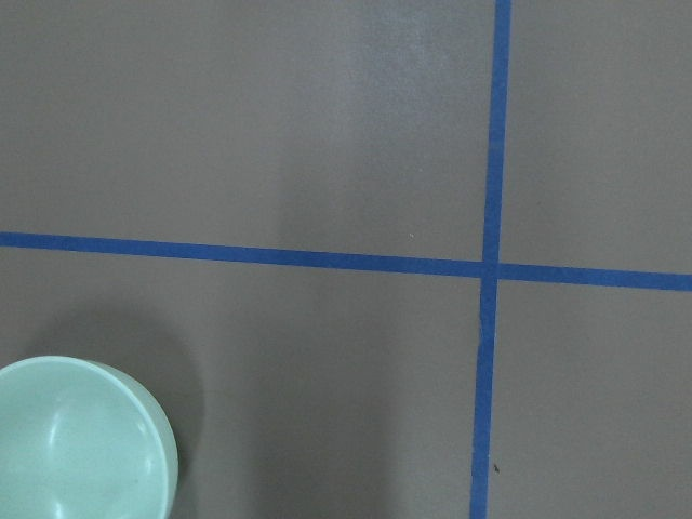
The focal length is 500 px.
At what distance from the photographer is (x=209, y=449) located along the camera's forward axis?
32.4 centimetres

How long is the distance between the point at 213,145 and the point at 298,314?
0.422 ft

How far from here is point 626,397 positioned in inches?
11.79

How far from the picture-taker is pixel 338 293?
1.058ft

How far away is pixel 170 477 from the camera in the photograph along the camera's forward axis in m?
0.285

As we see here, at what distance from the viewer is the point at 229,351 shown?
1.073 ft

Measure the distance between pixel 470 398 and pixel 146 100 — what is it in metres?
0.295

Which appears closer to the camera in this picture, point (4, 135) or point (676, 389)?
point (676, 389)

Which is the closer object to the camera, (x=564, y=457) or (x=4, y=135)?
(x=564, y=457)

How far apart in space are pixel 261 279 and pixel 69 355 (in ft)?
0.466

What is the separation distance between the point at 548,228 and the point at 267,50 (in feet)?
0.722

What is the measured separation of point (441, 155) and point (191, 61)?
18.4 centimetres

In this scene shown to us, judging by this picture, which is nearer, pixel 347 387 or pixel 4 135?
pixel 347 387

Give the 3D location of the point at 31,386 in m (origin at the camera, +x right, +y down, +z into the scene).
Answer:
(-0.189, 0.077, 0.299)

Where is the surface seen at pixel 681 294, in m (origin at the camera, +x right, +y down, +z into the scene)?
(0.203, 0.022, 0.300)

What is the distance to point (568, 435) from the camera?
0.302 metres

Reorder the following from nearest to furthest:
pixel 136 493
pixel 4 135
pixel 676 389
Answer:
pixel 676 389 < pixel 136 493 < pixel 4 135

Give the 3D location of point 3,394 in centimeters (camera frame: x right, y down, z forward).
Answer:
(-20.1, 8.0, 29.1)

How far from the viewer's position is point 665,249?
0.995ft

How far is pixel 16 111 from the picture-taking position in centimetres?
35.7

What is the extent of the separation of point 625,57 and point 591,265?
134 millimetres

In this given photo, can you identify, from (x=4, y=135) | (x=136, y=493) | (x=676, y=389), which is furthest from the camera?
(x=4, y=135)

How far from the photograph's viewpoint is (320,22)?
0.338 metres
